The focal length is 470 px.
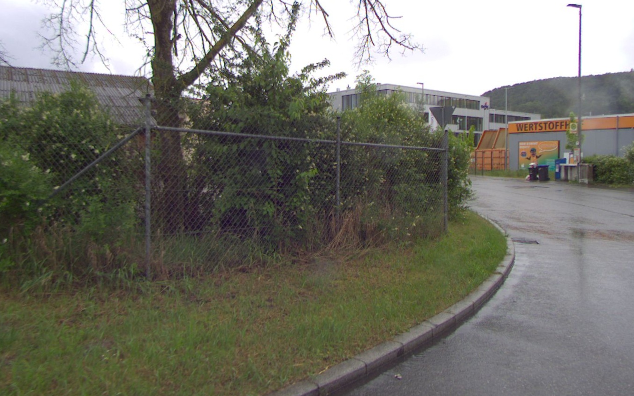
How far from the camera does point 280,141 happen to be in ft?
22.4

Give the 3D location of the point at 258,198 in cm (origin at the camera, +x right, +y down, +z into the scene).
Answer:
(-86, 1, 678)

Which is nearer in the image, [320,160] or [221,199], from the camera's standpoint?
[221,199]

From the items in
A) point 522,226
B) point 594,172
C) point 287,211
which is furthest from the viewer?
point 594,172

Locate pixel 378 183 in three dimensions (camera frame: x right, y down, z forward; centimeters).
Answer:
(108, -25, 831)

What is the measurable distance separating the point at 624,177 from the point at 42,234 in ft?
93.2

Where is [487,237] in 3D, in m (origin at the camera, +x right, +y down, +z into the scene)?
(3.20, 0.71, 9.10)

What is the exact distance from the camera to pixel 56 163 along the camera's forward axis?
660 cm

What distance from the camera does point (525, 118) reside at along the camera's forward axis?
140 feet

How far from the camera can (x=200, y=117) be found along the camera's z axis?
7197mm

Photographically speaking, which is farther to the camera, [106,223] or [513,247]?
[513,247]

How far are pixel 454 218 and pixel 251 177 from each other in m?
6.29

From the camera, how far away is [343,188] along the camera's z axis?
781cm

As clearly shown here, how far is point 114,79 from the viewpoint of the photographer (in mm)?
7650

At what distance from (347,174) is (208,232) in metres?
2.70

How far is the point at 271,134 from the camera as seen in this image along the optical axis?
6.25 m

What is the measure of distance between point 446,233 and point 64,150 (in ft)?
21.8

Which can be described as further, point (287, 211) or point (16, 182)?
point (287, 211)

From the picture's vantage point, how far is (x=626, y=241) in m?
9.44

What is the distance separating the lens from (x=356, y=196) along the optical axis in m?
7.86

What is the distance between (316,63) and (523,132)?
40701mm

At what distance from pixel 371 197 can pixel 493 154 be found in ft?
166

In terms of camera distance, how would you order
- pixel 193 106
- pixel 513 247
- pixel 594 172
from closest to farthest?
pixel 193 106, pixel 513 247, pixel 594 172
